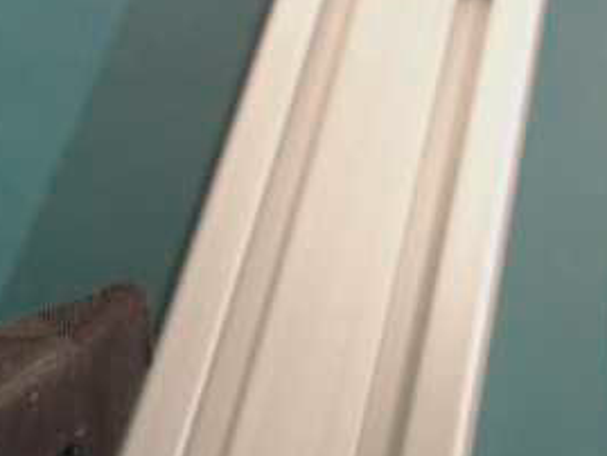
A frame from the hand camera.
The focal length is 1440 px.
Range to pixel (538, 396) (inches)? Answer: approx. 12.0 inches
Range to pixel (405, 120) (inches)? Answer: approx. 12.5 inches
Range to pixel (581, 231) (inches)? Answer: approx. 13.0 inches
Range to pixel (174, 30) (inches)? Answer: approx. 14.8 inches
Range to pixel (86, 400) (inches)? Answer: approx. 5.6 inches
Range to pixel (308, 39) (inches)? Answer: approx. 13.0 inches
